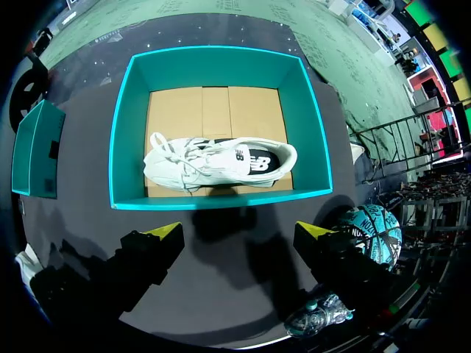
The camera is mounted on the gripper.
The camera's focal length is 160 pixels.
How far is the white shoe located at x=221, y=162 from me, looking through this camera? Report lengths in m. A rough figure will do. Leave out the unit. 0.24
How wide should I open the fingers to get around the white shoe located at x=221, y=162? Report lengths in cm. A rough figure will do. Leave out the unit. 8
